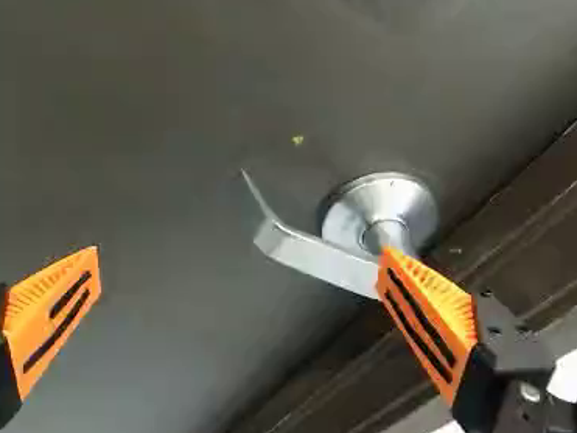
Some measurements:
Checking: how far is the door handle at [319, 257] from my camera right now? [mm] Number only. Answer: 233
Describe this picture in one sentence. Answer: A gripper with orange fingertips is positioned at a silver lever handle on a dark grey door next to a brown frame.
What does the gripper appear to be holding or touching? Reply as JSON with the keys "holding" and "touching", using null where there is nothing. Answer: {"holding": null, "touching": "door handle"}
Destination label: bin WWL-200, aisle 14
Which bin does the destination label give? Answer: WWL-200
